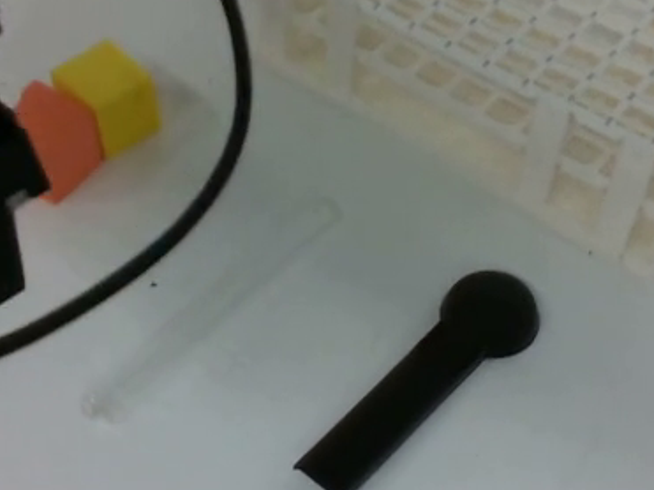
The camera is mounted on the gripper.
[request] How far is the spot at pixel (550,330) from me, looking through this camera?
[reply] 19.5 in
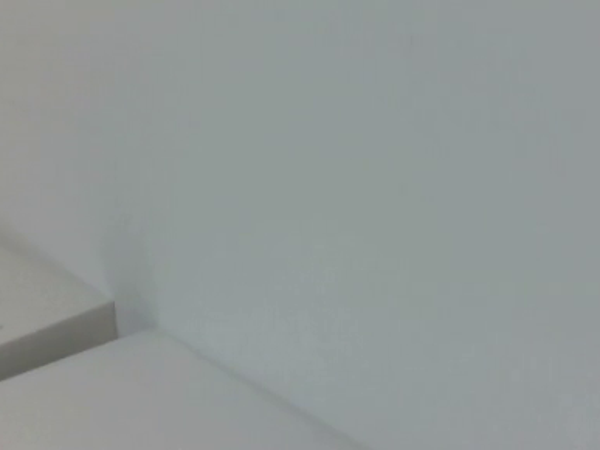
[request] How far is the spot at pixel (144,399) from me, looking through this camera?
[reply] 22.5 in
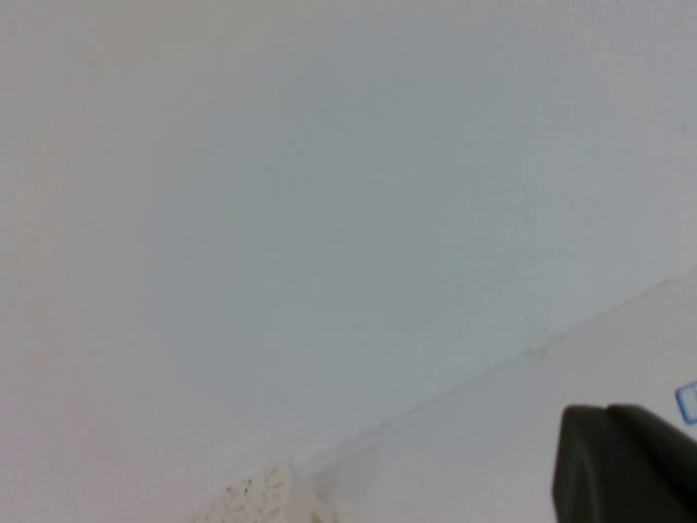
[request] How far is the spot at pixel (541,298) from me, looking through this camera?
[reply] 21.4 in
